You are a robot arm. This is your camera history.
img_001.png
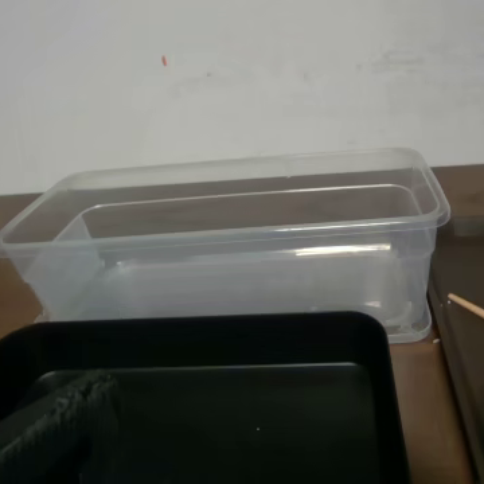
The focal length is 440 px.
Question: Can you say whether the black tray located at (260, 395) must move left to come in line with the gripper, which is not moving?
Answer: No.

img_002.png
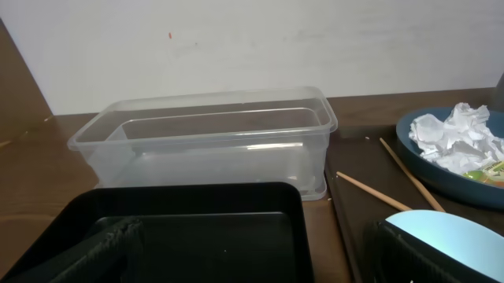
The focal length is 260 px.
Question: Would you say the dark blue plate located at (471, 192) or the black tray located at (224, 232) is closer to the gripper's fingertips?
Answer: black tray

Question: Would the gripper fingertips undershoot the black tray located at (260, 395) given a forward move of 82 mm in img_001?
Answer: Yes.

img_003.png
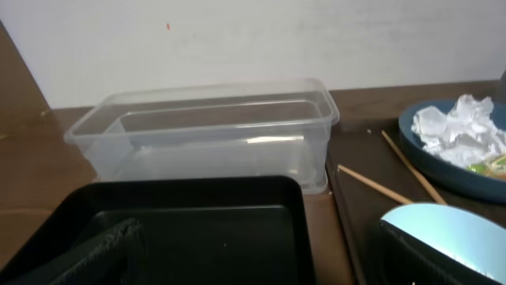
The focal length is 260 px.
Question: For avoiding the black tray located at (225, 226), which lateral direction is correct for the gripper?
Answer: right

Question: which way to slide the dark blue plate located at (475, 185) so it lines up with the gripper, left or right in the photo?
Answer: left

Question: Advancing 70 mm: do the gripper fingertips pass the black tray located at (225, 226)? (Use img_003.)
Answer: No.

